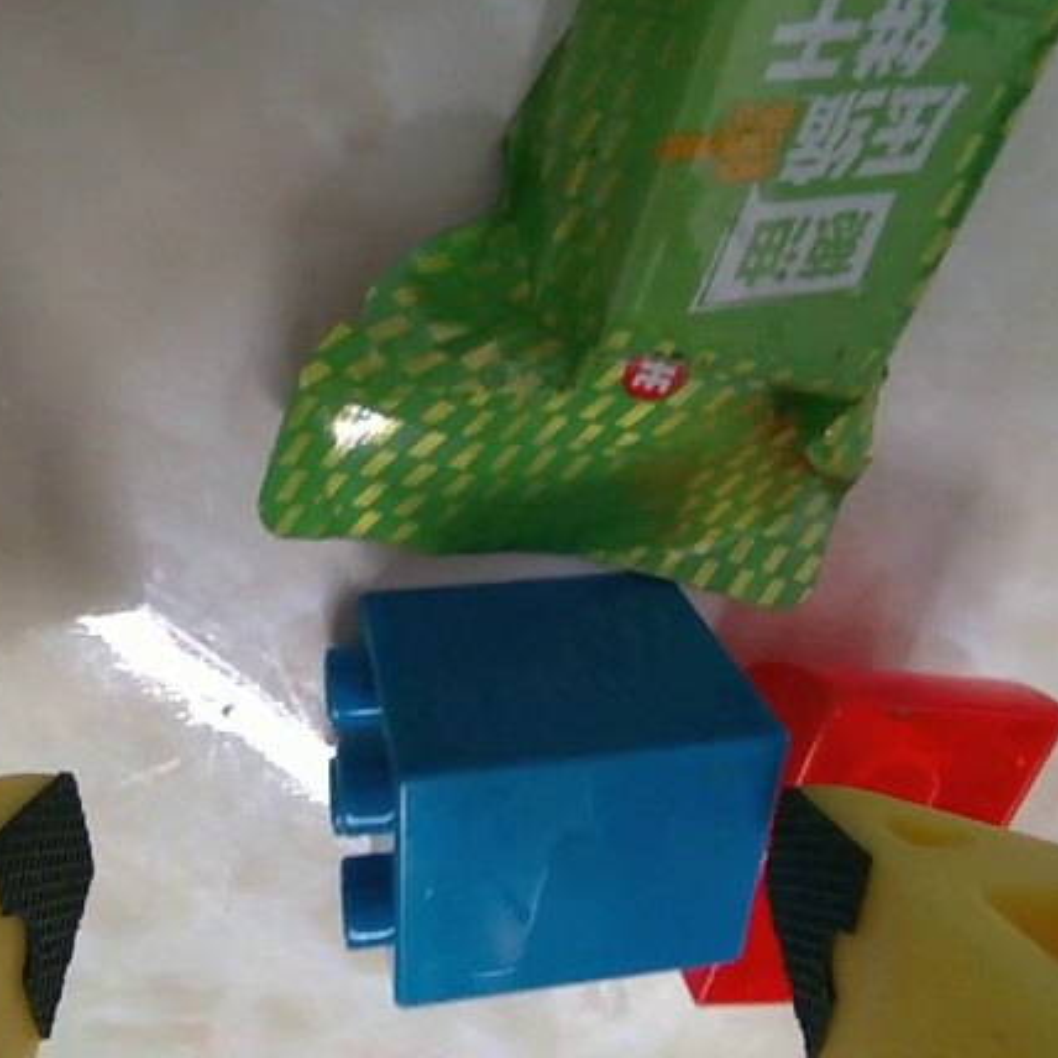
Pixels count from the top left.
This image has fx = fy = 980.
I'm curious how wide the blue lego at column 550, row 774 is. Tell me briefly.

Looks like 0.044m.

Depth comparison between the green snack bag at column 710, row 243 and the red lego at column 908, row 762: which is farther? Tell me briefly.

The red lego is the more distant one.

Find the distance between the blue lego at column 550, row 774 and the camera. Tell me briefly.

About 0.090m.

Please give distance of the blue lego at column 550, row 774 from the red lego at column 908, row 762. Tell me briefly.

They're about 0.048m apart.

